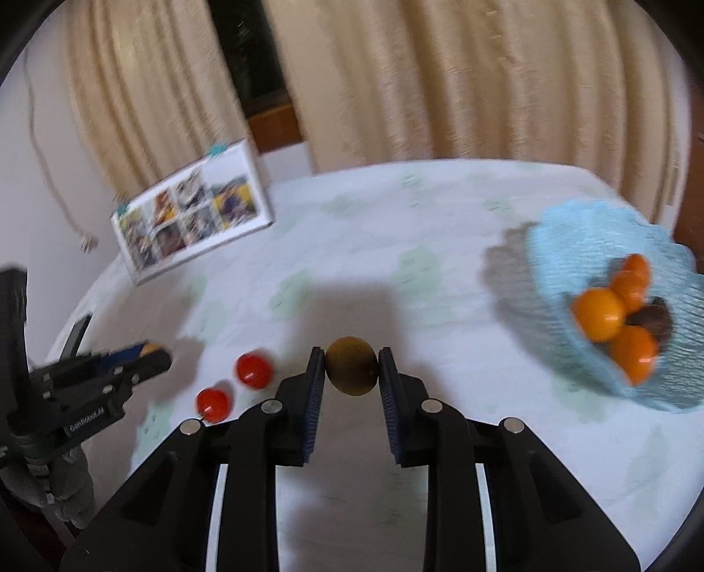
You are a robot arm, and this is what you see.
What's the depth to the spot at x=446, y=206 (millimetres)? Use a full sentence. The z-distance from the camera to the spot at x=446, y=206 is 319 millimetres.
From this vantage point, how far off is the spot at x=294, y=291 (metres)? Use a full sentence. The distance from the camera to the spot at x=294, y=291 is 0.264 metres.
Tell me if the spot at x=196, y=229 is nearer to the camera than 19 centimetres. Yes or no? no
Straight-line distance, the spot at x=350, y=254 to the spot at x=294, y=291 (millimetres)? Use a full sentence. A string stretched from the spot at x=350, y=254 to the spot at x=294, y=291 would measure 72 millimetres.
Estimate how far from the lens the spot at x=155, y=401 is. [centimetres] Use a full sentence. The spot at x=155, y=401 appears at a camera distance of 19.2 centimetres.
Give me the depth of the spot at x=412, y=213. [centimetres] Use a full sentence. The range from the camera to the spot at x=412, y=213 is 32.2 centimetres.
